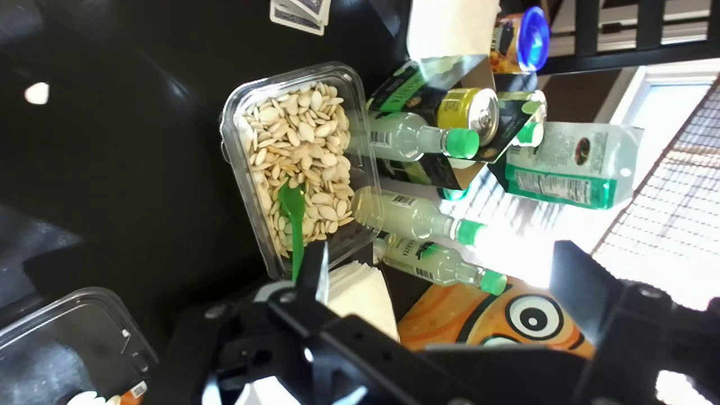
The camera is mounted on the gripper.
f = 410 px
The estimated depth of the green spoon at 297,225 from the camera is 379 millimeters.
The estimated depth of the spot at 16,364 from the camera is 286 millimeters.
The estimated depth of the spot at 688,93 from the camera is 1761 millimeters.
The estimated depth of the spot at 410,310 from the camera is 621 millimeters.
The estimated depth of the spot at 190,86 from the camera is 337 millimeters.
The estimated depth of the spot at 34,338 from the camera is 291 millimeters.
